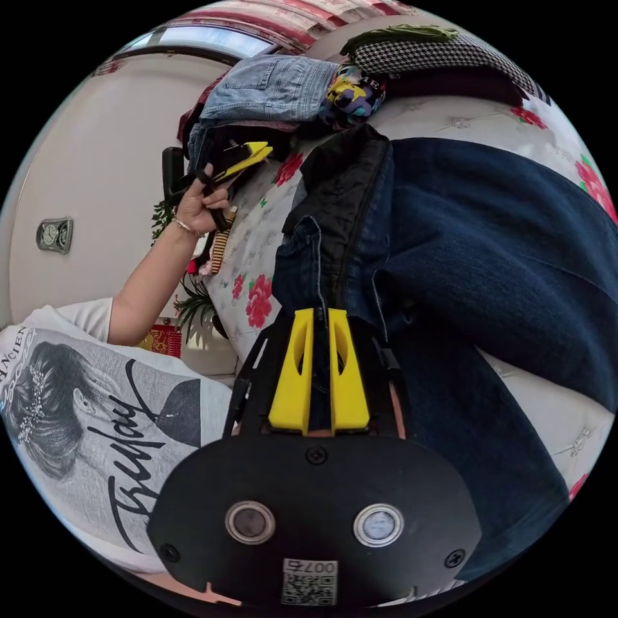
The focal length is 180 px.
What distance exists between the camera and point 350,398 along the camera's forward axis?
6.6 centimetres

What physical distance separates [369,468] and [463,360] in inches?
6.63

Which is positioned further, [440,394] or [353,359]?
[440,394]

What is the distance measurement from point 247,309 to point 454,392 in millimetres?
517

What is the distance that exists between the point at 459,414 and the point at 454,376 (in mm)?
42

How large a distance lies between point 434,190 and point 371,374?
9.56 inches

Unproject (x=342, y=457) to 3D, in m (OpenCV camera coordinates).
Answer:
(0.009, 0.042, 0.043)

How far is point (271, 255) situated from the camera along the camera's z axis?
0.46m

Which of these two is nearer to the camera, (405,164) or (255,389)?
(255,389)

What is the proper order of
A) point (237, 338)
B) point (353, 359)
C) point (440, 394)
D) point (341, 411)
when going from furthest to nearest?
point (237, 338)
point (440, 394)
point (353, 359)
point (341, 411)

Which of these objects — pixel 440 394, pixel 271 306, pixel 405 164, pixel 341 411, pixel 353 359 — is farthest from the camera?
pixel 271 306

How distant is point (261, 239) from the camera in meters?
0.53

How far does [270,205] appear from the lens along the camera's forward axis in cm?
53.5

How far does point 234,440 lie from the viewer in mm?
47

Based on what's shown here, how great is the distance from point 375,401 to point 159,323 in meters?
2.50

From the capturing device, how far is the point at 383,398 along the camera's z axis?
65 mm

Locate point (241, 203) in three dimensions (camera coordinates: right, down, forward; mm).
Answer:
(-351, -566, 787)

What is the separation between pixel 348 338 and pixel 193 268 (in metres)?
0.99

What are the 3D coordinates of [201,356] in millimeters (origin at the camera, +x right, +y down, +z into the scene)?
(-1581, 608, 2310)

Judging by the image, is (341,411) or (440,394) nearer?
(341,411)

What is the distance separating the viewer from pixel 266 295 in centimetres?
45.2

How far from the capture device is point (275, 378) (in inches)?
2.96

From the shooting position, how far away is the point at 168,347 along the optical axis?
1.90 metres
